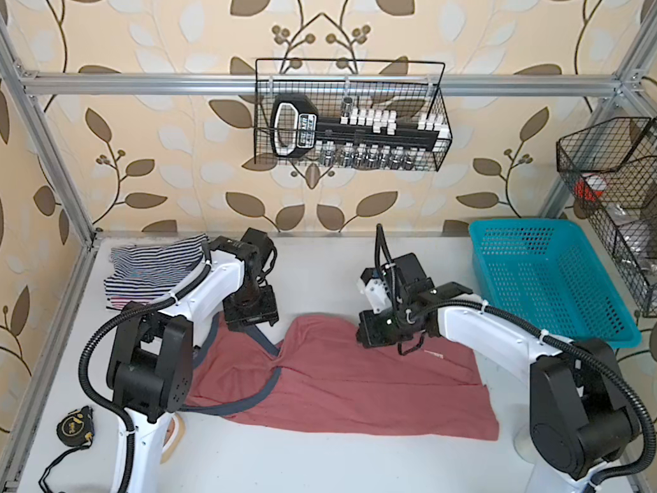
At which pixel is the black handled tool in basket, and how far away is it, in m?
(296, 125), 0.847 m
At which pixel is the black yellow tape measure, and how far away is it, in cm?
(77, 428), 87.5 cm
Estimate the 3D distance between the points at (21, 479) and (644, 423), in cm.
94.5
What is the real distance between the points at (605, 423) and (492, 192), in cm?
79.0
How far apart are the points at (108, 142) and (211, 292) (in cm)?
58.6
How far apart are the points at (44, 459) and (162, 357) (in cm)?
48.4
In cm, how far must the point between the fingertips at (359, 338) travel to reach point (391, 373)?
10.9
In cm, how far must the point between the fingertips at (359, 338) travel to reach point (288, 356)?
15.3
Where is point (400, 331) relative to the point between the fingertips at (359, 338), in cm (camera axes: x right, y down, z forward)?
4.7, -2.8, -14.6
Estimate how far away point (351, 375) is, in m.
0.969
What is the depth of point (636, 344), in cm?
90.8
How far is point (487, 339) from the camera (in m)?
0.598
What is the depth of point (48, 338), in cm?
109.2
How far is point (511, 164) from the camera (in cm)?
109.8
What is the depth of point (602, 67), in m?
0.923
